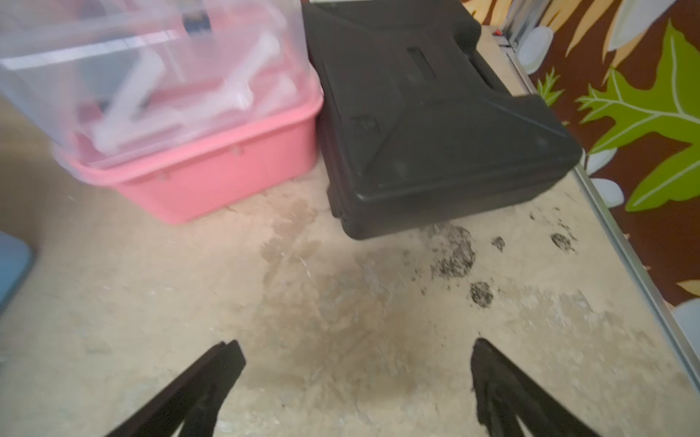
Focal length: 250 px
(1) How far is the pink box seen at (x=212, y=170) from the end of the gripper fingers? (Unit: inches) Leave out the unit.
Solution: 5.7
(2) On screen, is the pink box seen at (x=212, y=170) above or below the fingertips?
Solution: above
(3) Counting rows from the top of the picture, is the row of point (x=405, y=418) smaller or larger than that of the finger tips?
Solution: larger
